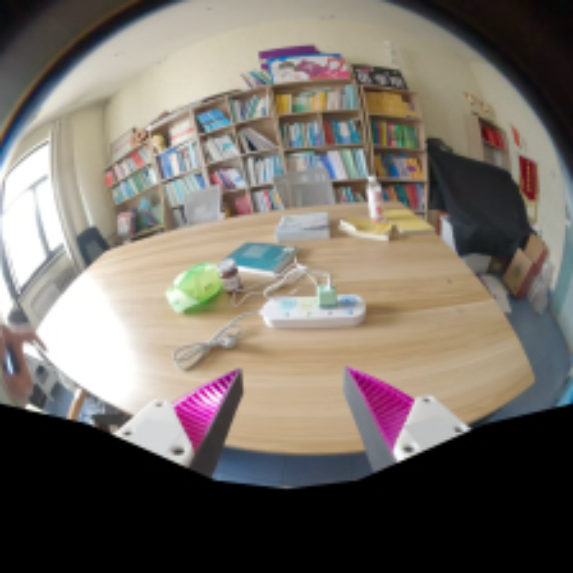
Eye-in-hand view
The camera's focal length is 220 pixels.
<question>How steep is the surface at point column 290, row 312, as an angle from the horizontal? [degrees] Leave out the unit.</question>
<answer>4</answer>
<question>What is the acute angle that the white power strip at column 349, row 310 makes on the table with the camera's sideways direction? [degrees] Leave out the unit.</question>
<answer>5</answer>
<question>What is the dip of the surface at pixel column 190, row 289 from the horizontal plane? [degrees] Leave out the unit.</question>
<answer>45</answer>
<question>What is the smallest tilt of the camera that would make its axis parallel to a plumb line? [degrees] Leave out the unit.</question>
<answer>55</answer>
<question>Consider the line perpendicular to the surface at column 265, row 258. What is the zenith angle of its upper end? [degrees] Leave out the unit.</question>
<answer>1</answer>
